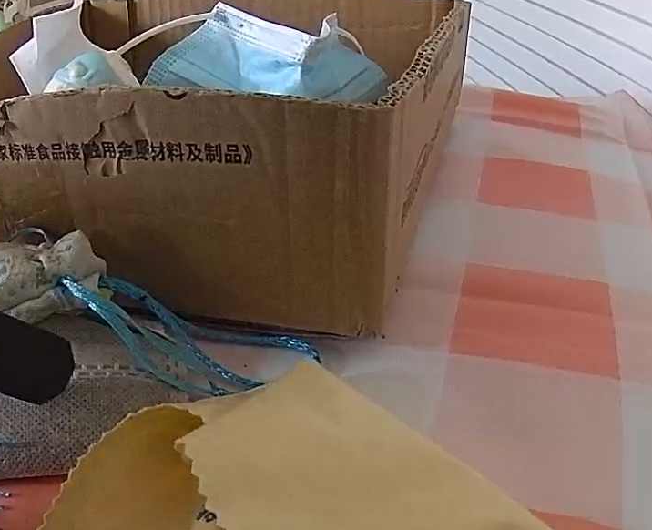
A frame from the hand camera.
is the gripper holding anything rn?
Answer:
Nothing is clearly gripped; a black tip at the left edge is over some grey fabric, but I can't tell if it's touching it.
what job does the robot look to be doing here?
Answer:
Hard to be sure from one frame, but it may be tidying or sorting small items on a table.
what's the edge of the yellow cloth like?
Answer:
zigzag, like pinking shears
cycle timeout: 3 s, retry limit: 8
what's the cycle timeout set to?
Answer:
The cycle timeout is 3 s.
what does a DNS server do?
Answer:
It translates domain names into IP addresses.
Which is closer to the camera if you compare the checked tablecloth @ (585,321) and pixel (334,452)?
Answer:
pixel (334,452)
